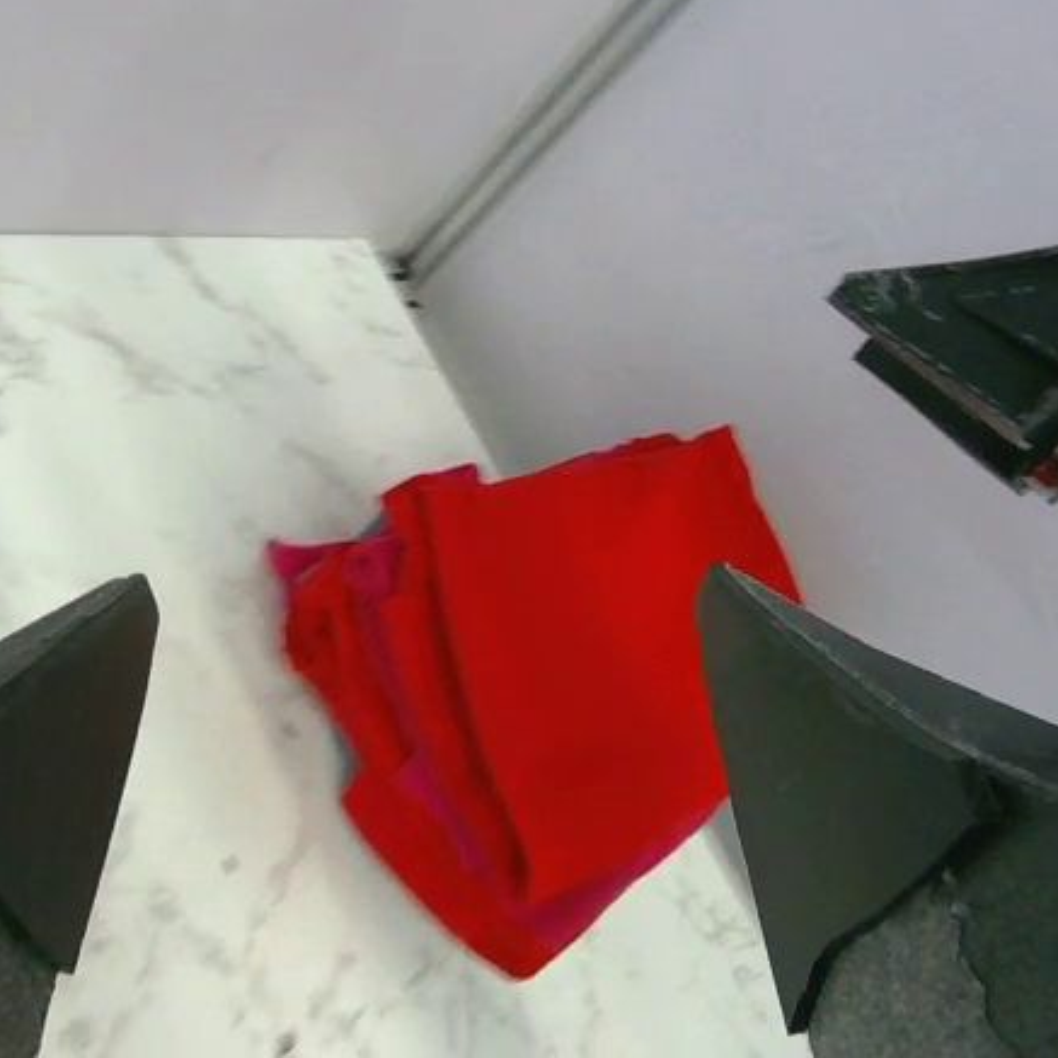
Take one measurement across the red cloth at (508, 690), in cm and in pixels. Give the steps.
Physical size ~ 30.6 cm
Endpoints: (358, 826), (747, 476)
Size in the image = sqrt((747 - 358)**2 + (826 - 476)**2) = 523 px
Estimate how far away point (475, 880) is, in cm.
46.0
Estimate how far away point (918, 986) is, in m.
0.082
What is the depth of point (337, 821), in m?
0.512
